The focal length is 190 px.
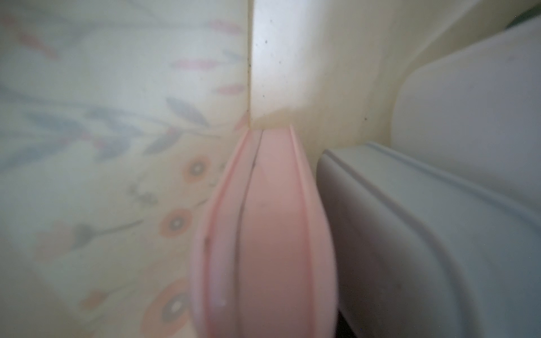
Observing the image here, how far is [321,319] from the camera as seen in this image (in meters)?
0.06

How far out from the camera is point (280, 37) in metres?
0.08

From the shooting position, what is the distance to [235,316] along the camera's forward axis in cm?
5.5

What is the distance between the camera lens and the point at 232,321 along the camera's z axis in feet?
0.18

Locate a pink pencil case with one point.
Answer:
[272, 219]

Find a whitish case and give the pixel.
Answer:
[409,234]

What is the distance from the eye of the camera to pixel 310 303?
55 mm

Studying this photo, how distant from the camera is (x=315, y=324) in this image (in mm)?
56

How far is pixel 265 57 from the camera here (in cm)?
8.2

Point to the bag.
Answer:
[102, 145]
